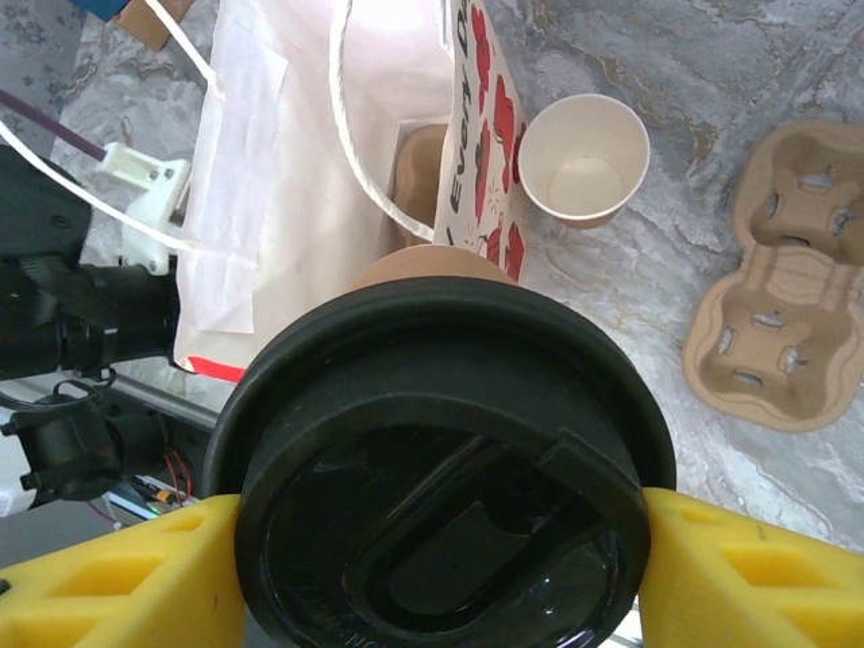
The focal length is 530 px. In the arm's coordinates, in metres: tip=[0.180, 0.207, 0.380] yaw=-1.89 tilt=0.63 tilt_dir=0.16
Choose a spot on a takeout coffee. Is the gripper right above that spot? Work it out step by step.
Takeout coffee: pixel (439, 446)
Where the gripper would land: (439, 524)
Gap right in the picture ≈ 0.005 m
Gap up in the picture ≈ 0.015 m
Picture right, in the arm's axes = (cos(yaw), sin(yaw)) = (cos(-1.89), sin(-1.89)) = (-0.314, -0.949)
Picture up, in the arm's axes = (-sin(yaw), cos(yaw)) = (0.949, -0.314)
Move = gap right × picture right + gap up × picture up = 0.005 × (-0.314, -0.949) + 0.015 × (0.949, -0.314) = (0.013, -0.009) m
Target = tip + move = (0.180, 0.207) + (0.013, -0.009) = (0.193, 0.198) m
Length of the move = √(0.013² + (-0.009)²) = 0.016 m
Lined up (within 0.02 m)? 0.016 < 0.02, so yes
